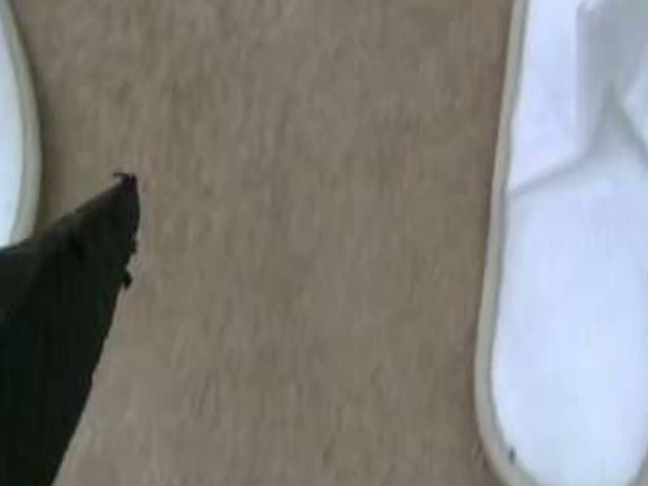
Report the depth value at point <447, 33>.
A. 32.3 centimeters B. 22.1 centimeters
A.
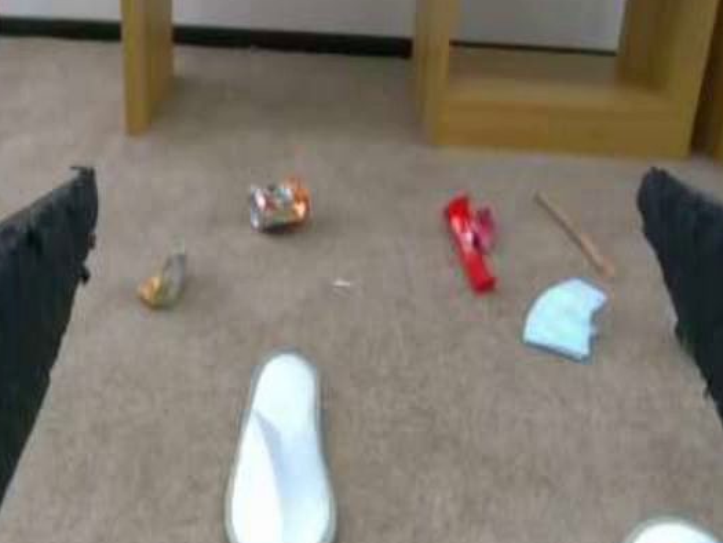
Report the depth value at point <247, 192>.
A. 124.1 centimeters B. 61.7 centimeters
A.
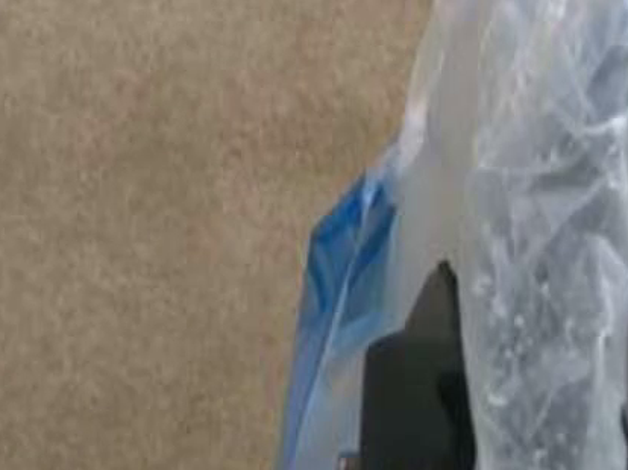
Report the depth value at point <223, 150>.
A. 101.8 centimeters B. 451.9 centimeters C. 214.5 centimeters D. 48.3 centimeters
D.
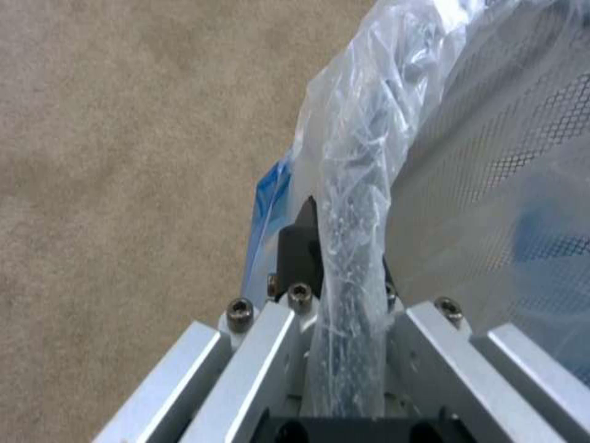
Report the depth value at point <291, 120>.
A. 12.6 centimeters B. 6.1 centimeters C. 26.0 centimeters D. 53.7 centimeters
D.
